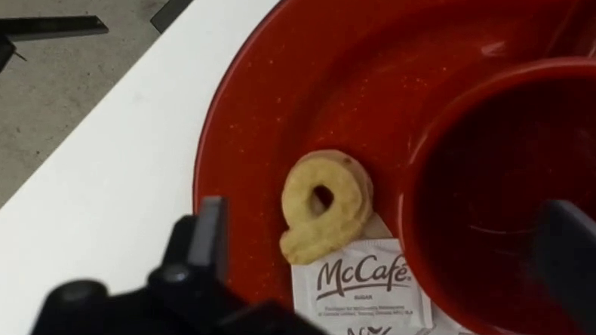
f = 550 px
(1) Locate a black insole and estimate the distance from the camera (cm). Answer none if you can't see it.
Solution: none
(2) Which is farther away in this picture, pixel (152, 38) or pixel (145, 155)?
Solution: Pixel (152, 38)
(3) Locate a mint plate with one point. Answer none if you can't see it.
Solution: none
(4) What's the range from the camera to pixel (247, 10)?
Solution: 25.9 cm
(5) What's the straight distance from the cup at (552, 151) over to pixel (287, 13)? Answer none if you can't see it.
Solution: 12.8 cm
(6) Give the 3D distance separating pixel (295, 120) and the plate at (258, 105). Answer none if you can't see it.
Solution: 1.9 cm
